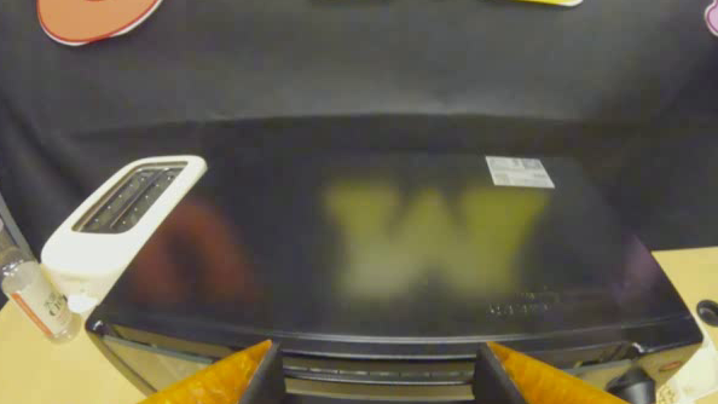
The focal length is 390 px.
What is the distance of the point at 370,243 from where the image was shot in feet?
0.69

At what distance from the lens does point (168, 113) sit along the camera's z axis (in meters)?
0.47

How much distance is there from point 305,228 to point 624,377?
202mm

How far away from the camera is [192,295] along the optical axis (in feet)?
0.57

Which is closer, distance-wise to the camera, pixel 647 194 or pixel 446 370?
pixel 446 370

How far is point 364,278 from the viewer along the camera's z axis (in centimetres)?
18.6

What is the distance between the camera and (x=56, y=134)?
48.7cm

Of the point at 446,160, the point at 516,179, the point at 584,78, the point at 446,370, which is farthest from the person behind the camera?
the point at 584,78

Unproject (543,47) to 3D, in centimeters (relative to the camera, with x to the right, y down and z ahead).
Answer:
(22.1, -21.6, 40.0)

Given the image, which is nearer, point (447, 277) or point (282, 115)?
point (447, 277)

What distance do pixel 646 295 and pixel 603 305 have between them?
0.098 ft

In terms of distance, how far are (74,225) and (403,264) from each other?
310 millimetres

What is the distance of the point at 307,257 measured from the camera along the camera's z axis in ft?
0.66

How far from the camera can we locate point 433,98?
17.52 inches

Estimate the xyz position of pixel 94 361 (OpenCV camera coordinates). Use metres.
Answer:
(-0.305, 0.206, 0.329)

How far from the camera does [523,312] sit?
0.516 feet

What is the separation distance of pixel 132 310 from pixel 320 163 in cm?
18.7

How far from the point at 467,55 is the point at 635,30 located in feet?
0.81

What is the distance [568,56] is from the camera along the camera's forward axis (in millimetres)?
400

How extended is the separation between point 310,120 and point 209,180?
8.39 inches

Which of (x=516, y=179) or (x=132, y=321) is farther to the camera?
(x=516, y=179)

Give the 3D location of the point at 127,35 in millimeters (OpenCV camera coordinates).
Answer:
(-318, -256, 411)

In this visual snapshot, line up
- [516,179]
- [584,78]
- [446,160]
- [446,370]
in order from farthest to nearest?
[584,78] → [446,160] → [516,179] → [446,370]
